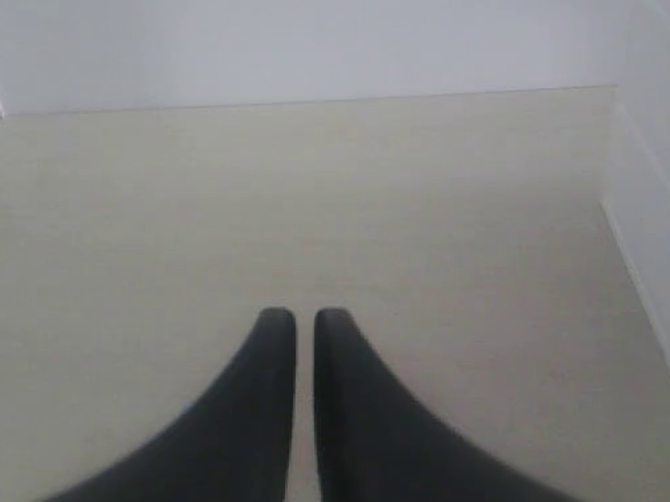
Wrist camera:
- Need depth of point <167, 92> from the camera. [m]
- Its depth is about 0.70 metres.
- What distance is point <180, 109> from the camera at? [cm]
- Maybe 71 centimetres.
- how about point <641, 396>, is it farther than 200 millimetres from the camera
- Yep.
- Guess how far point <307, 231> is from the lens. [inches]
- About 19 inches.
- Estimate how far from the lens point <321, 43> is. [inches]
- Looks like 26 inches.
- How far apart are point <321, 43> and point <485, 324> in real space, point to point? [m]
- It's about 0.38 metres.
